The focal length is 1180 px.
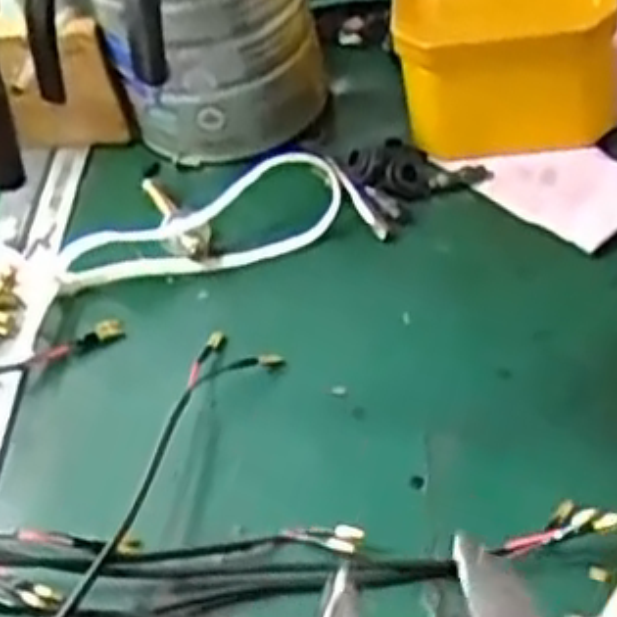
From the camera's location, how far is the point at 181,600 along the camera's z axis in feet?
1.361

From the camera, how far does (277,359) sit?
49.5 centimetres

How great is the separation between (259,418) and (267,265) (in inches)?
3.28

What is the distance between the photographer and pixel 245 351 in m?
0.502

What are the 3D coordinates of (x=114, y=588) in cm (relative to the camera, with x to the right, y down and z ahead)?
(-6.9, 10.0, 42.2)

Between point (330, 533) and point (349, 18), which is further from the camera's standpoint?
point (349, 18)

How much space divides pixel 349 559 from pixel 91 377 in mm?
152

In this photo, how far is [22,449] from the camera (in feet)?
1.574

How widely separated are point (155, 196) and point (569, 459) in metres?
0.245

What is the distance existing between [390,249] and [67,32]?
0.190 metres

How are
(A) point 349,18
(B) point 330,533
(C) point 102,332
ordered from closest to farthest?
(B) point 330,533 < (C) point 102,332 < (A) point 349,18

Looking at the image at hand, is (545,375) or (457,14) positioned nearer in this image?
(545,375)

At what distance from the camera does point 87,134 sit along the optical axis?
0.620 metres

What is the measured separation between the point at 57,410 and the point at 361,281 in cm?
13.9

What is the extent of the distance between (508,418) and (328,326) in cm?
9.0

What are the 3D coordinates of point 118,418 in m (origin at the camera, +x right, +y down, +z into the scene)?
(-0.077, 0.045, 0.490)

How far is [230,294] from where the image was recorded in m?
0.522

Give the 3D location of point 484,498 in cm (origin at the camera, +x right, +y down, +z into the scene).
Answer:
(6.5, 7.0, 43.0)

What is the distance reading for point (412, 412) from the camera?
46.7 centimetres

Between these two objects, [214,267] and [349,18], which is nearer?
[214,267]

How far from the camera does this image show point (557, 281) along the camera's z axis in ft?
1.652

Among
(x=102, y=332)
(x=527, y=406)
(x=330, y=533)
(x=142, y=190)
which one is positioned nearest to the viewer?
(x=330, y=533)

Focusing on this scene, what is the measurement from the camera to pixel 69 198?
0.599 meters
